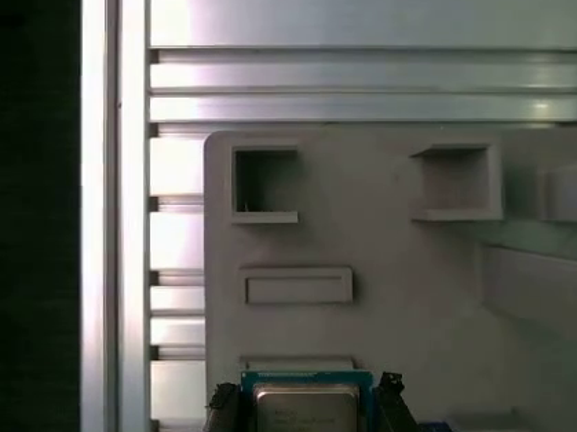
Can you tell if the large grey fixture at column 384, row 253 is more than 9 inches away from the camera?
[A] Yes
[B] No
[A] Yes

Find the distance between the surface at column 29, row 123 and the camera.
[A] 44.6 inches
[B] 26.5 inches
[A] 44.6 inches

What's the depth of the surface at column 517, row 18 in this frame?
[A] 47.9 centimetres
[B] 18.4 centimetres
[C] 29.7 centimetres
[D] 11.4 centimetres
[C] 29.7 centimetres

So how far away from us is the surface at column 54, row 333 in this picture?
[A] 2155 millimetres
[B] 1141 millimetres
[B] 1141 millimetres

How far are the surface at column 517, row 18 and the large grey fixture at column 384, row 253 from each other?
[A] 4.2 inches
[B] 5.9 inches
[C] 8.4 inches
[B] 5.9 inches

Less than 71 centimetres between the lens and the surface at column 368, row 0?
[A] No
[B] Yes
[B] Yes

